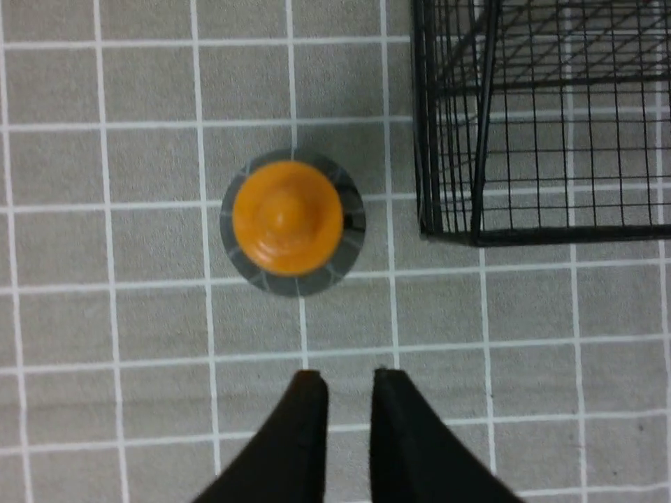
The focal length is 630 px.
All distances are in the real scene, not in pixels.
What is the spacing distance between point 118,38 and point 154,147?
5.8cm

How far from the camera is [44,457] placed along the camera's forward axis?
32.1cm

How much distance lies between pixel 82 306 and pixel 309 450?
268 millimetres

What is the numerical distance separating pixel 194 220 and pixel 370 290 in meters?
0.098

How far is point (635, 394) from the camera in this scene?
1.082 ft

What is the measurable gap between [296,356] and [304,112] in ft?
0.414

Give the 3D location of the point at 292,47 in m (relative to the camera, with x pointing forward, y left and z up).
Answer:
(0.326, 0.022, 0.105)

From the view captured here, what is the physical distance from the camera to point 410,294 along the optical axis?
327 mm

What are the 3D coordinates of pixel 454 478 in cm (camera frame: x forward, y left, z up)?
(7.7, -1.4, -2.8)

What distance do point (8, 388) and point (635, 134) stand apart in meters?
0.347

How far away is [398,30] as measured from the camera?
0.328m

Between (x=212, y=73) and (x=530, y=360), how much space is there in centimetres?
22.1

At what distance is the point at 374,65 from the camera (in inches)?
12.89

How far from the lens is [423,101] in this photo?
32.8 cm

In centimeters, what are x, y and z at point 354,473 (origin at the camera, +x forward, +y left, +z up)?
(32.6, -1.0, -11.5)

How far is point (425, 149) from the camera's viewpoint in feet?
1.070

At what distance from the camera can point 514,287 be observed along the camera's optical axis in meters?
0.329

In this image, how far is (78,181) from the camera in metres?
0.322
